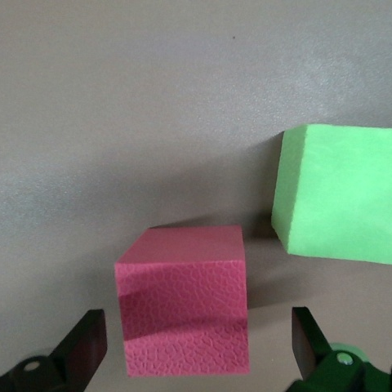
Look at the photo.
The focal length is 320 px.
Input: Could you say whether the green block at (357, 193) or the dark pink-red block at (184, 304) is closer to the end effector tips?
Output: the dark pink-red block
